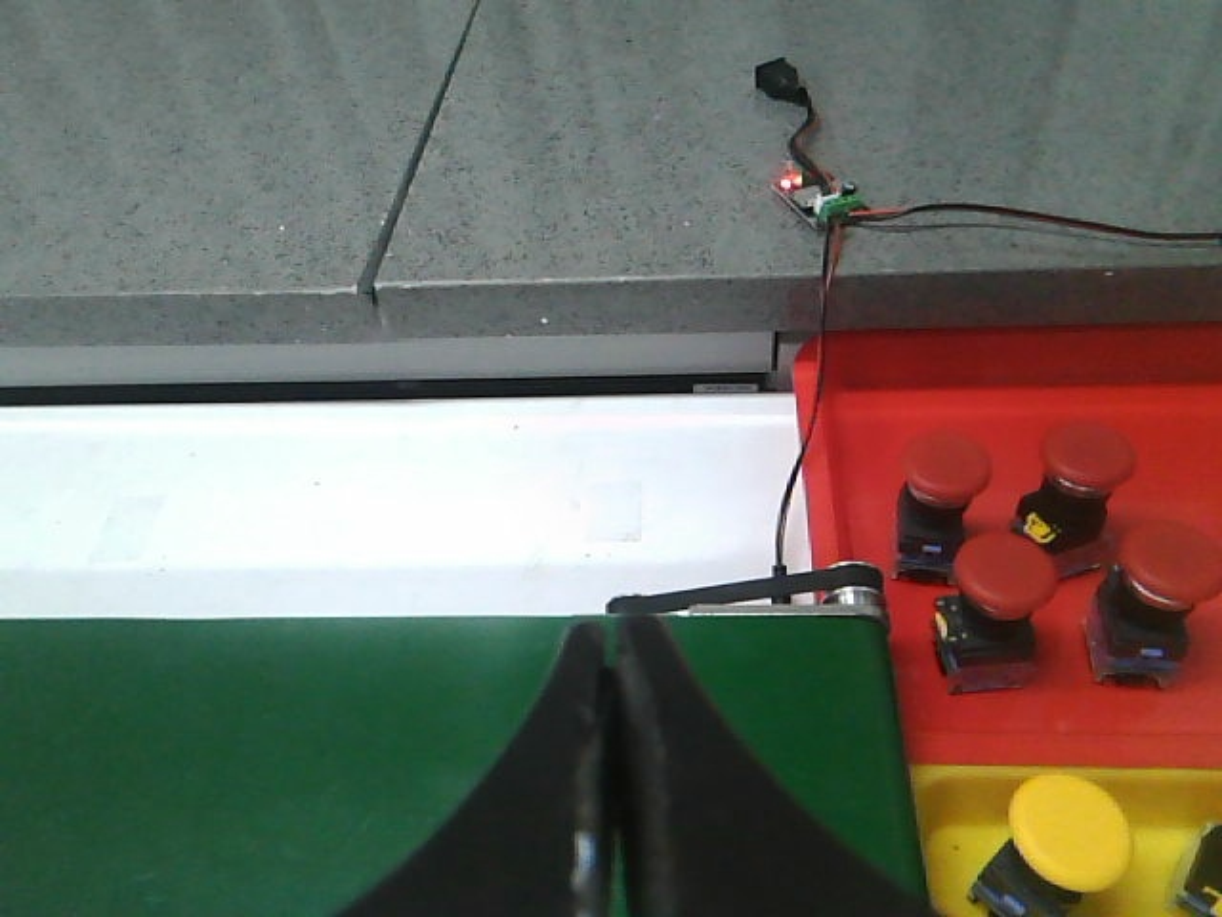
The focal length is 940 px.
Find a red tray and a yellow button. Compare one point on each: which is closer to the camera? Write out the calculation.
Red tray: pixel (999, 383), depth ≈ 53.4 cm
Yellow button: pixel (1072, 830), depth ≈ 30.8 cm
Comparison: 30.8 < 53.4
Closer: yellow button
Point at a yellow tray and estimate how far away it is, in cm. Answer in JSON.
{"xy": [1169, 807], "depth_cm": 36.8}
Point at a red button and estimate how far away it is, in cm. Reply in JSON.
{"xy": [1003, 572], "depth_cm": 37.3}
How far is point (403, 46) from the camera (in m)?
0.701
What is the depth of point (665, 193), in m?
0.539
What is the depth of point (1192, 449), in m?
0.497
